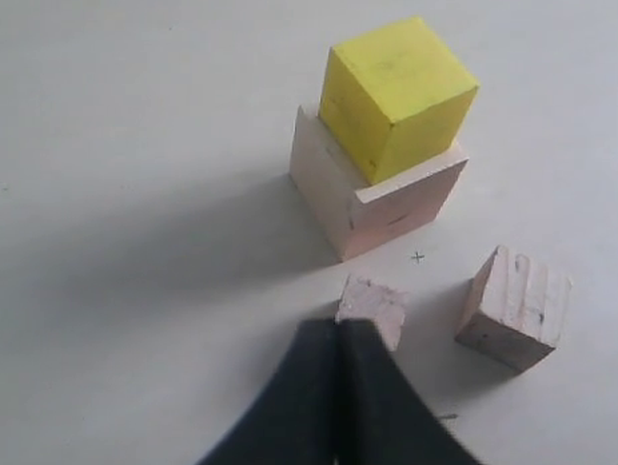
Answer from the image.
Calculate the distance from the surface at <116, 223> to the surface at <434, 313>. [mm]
218
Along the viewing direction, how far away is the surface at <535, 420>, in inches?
16.1
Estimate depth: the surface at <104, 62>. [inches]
19.9
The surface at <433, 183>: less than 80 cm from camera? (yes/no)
Yes
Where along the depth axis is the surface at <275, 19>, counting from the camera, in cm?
54.6
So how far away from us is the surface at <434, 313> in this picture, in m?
0.435
